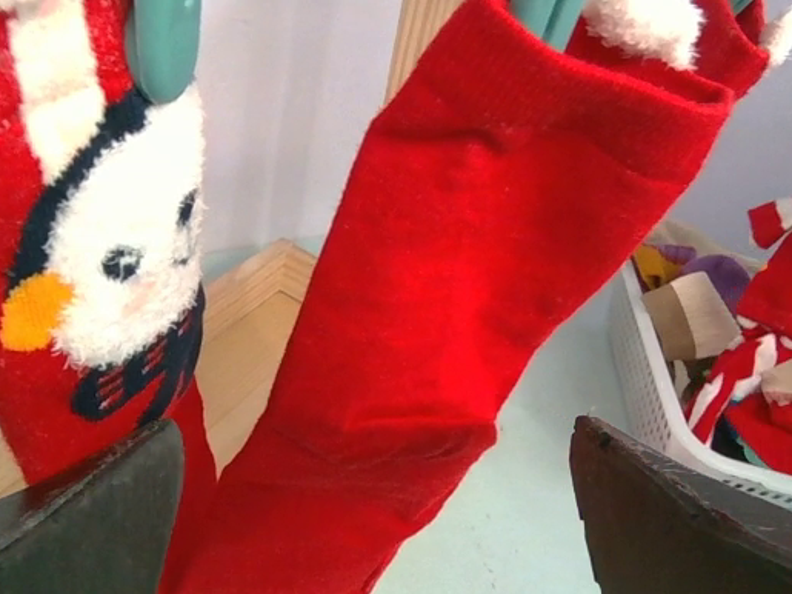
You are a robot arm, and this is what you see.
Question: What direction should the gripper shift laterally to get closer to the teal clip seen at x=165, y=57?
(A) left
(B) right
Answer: A

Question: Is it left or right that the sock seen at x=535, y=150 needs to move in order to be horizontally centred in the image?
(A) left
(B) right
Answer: A

